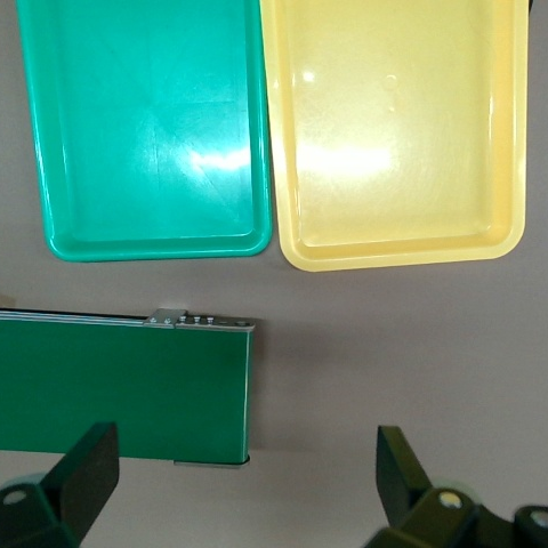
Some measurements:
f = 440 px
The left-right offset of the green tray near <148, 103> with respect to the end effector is 13 centimetres left.
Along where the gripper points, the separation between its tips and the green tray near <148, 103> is 35 centimetres.
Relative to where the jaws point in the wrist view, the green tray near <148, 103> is 21 centimetres up.
